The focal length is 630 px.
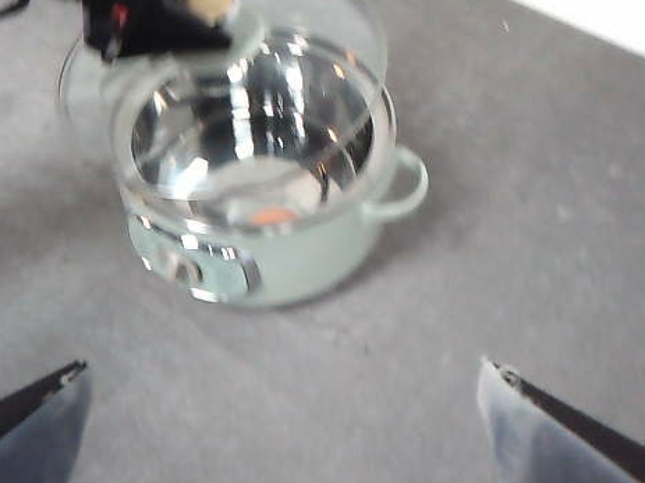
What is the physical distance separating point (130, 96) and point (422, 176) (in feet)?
0.84

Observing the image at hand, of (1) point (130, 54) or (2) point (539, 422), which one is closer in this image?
(2) point (539, 422)

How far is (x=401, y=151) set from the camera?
1.707ft

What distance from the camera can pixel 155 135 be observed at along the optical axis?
21.85 inches

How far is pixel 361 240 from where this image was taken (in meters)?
0.53

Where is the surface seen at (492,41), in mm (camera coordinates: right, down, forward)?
(204, -241, 772)

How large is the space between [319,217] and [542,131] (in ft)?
1.13

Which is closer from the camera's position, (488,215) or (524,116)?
(488,215)

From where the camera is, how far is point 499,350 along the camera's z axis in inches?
21.82

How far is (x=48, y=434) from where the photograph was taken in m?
0.10

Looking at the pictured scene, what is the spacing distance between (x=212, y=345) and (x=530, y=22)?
560 millimetres

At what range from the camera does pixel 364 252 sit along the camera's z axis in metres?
0.55

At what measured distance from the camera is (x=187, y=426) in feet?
1.67

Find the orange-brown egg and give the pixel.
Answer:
(275, 216)

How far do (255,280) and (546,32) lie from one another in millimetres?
519

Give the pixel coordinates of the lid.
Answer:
(301, 9)

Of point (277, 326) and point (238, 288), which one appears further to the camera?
point (277, 326)

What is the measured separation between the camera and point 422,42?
767mm

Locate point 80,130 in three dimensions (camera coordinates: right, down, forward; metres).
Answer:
(-0.260, -0.119, 0.668)

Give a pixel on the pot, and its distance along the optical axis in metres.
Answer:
[301, 252], 0.484 metres
